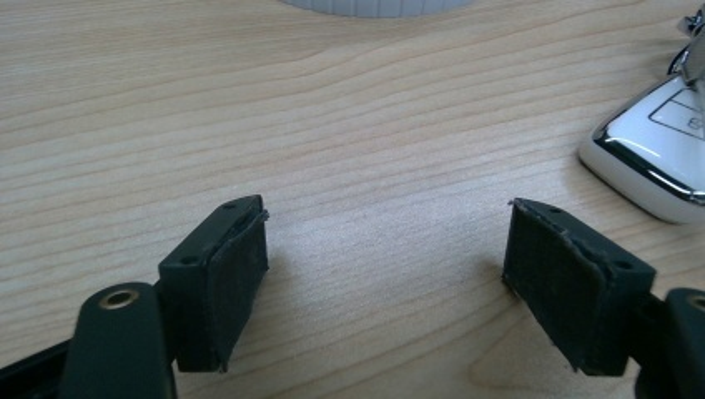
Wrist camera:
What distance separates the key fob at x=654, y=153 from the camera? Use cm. Looks like 10.8 centimeters.
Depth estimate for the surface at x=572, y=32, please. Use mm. Its depth is about 159 millimeters.
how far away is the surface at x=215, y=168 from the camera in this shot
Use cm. I'd estimate 12.1 centimeters.
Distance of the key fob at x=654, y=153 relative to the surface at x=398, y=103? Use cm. Best guess: 8.2 centimeters.
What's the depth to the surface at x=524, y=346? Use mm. It's 95 millimeters away.
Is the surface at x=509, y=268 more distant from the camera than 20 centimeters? nope
